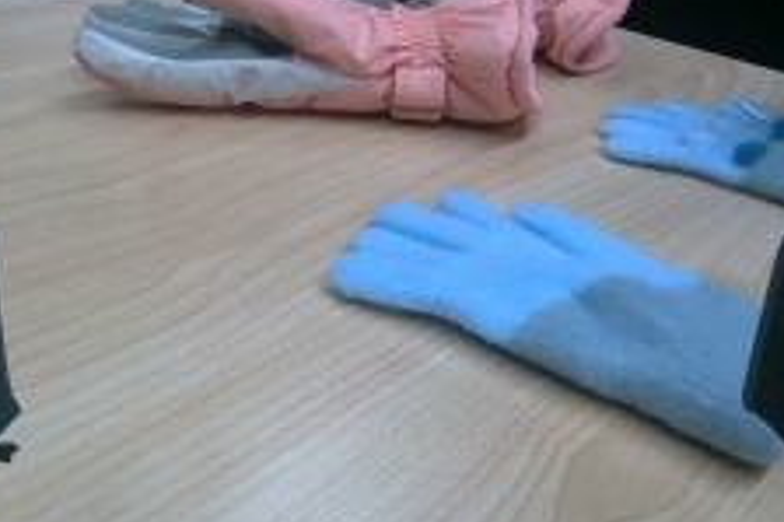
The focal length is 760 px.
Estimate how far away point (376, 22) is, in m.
0.324
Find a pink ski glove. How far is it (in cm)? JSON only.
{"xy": [390, 29], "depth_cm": 32.2}
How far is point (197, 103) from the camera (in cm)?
32.9
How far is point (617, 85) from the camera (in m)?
0.393
